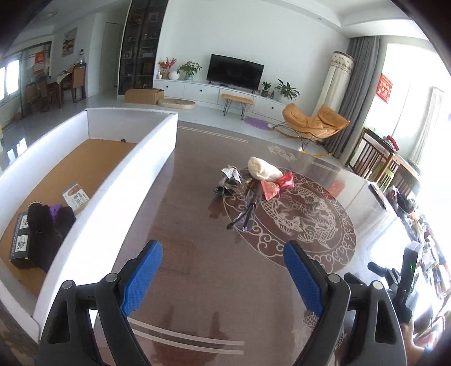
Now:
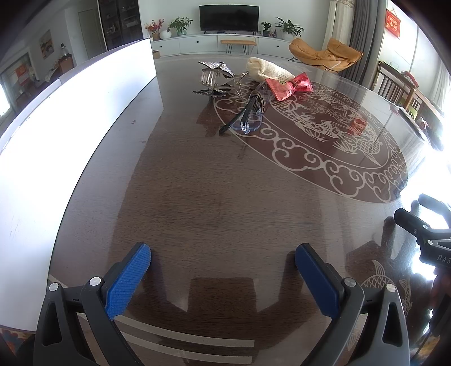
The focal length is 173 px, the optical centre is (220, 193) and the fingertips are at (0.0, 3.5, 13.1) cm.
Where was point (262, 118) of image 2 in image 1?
[254, 217]
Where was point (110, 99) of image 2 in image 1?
[148, 176]
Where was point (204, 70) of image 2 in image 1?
[223, 176]
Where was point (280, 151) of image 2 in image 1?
[262, 243]
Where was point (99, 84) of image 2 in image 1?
[145, 165]
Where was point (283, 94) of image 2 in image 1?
[270, 195]
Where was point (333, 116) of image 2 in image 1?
[303, 211]
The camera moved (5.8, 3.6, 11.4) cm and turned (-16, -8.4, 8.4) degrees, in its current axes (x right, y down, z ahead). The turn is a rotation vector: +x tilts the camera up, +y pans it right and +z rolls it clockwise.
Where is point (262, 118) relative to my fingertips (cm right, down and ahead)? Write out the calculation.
In image 1: (254, 217)
Lens distortion: too large to triangulate
Estimated depth ≈ 19.8 cm
Right of the camera ≈ 5.3 cm
Down from the camera ≈ -9.4 cm
Offset = (right, down, depth) - fingertips = (5.3, -9.4, 19.8) - (0.0, 3.5, 13.1) = (5.3, -12.9, 6.7) cm
Is that point where the fingertips would close? no
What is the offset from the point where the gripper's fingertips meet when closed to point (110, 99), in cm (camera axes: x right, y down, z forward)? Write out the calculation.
In image 1: (148, 176)
Lens distortion: too large to triangulate
Estimated depth ≈ 18.4 cm
Right of the camera ≈ -16.0 cm
Down from the camera ≈ -13.6 cm
Offset = (right, down, depth) - fingertips = (-16.0, -13.6, 18.4) - (0.0, 3.5, 13.1) = (-16.0, -17.1, 5.3) cm
Is that point where the fingertips would close? no
